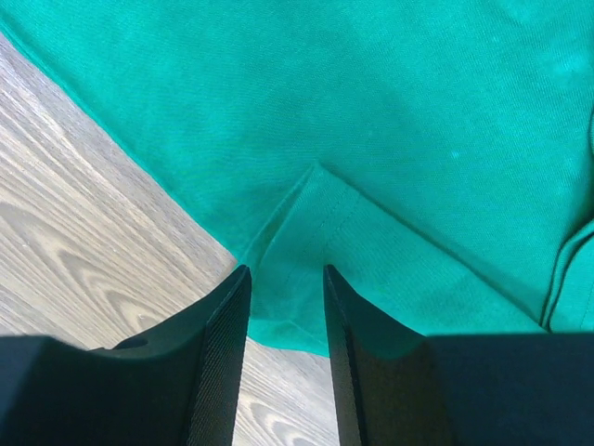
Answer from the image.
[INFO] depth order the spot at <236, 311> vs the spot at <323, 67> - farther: The spot at <323, 67>.
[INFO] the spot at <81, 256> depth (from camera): 18cm.
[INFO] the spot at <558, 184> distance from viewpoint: 15cm.
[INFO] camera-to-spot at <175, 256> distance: 18cm.
